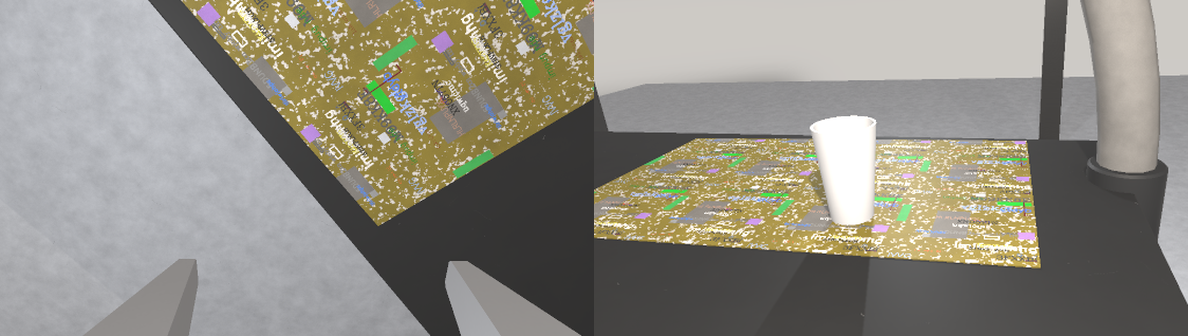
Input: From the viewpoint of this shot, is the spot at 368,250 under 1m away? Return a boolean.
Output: true
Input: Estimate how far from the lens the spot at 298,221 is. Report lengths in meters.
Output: 1.374m
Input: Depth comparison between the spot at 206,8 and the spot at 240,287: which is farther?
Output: the spot at 240,287
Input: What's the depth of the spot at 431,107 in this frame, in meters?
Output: 0.459m
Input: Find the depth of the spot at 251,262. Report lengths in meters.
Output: 1.451m
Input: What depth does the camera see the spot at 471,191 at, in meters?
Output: 0.512m
